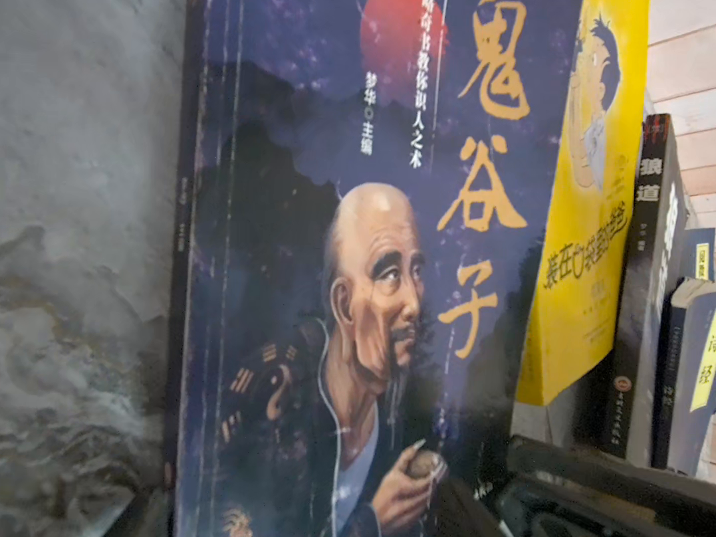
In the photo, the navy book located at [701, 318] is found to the right of the gripper.
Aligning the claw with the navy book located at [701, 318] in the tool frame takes 31cm to the right and 11cm down.
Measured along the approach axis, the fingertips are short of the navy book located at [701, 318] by 22cm.
